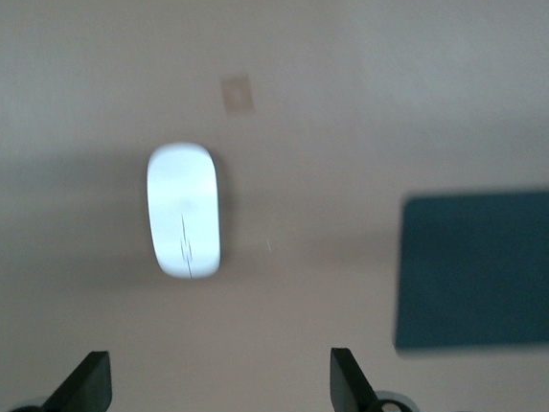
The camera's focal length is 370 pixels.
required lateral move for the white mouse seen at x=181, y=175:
Left
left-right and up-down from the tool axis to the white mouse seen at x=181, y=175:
Left 4.4 centimetres; up 8.3 centimetres
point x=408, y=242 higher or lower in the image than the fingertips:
Higher
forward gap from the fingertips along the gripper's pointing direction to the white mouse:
15.9 centimetres
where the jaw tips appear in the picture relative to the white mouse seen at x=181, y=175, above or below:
Below
